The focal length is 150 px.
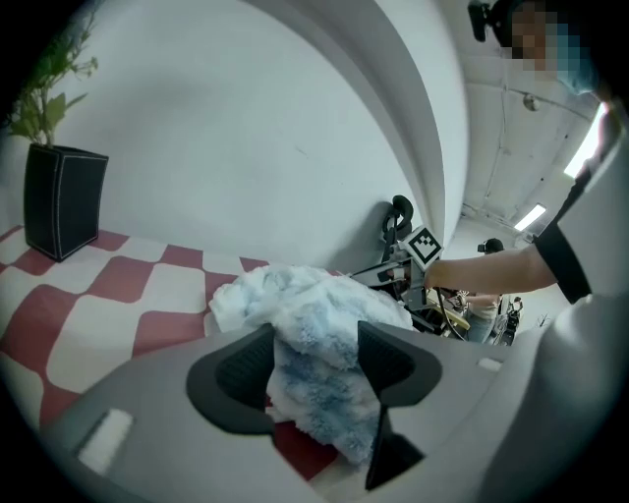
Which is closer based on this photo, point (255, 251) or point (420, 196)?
point (255, 251)

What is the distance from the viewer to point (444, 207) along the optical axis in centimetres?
96.8

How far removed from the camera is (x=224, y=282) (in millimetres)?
201

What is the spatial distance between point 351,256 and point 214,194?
57.4 cm

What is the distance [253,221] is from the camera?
1.110 ft

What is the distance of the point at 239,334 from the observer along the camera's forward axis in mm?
67

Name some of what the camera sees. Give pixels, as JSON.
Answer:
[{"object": "black planter", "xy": [64, 200]}]

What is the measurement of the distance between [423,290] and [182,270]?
1.363 ft

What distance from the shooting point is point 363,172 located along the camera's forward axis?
489mm

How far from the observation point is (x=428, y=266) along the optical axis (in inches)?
9.05

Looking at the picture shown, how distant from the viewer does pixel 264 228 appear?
0.365 metres

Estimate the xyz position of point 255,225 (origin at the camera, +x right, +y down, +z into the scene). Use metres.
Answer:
(-0.142, -0.061, 0.346)

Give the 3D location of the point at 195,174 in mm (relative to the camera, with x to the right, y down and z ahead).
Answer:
(-229, -148, 224)

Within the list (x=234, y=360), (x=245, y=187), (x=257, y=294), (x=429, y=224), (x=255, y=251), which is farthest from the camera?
(x=429, y=224)

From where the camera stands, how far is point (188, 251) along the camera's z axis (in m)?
0.215

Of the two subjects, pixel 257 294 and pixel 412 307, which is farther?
pixel 412 307

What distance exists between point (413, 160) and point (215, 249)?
1005 millimetres

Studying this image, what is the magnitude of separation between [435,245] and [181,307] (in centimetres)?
39.4
